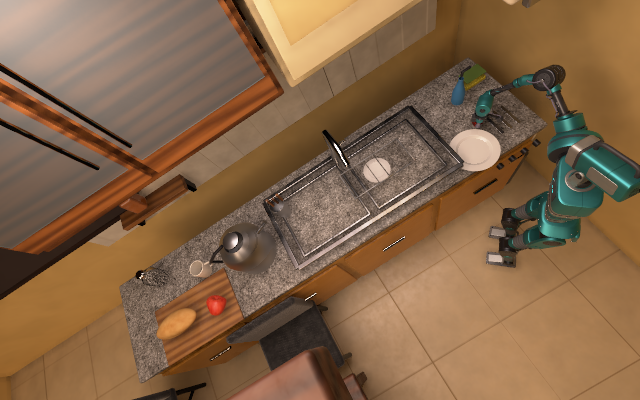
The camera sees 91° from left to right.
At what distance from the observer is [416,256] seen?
99.36 inches

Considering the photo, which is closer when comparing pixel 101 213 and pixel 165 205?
pixel 101 213

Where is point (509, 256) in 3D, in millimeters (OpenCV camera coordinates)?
(1216, 363, 2028)

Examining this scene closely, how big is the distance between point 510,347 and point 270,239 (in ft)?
5.88

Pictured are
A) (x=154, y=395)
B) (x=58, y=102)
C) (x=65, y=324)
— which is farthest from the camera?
(x=65, y=324)

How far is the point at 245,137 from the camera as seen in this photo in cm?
200.5

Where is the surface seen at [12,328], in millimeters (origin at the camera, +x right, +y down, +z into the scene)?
(-2539, 1061, 2609)

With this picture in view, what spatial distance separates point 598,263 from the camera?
2.17 meters

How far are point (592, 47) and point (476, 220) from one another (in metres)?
1.32

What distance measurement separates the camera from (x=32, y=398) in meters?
3.06

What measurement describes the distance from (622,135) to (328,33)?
1.68 meters

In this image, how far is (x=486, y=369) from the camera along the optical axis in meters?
2.15

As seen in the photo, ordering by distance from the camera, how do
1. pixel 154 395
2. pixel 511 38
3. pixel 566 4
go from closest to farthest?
pixel 566 4, pixel 511 38, pixel 154 395

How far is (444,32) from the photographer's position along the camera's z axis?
2.31 meters

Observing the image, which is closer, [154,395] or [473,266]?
[154,395]

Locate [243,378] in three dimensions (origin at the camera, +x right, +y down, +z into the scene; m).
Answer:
(-0.623, 1.453, 2.572)

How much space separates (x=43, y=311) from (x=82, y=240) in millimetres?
1208

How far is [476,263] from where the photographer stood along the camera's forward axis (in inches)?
93.93

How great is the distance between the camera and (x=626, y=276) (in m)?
2.11

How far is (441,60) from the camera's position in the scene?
255.9 centimetres

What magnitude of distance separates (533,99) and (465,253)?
1.17 m

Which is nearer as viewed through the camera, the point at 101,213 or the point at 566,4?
the point at 101,213

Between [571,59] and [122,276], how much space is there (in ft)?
11.69
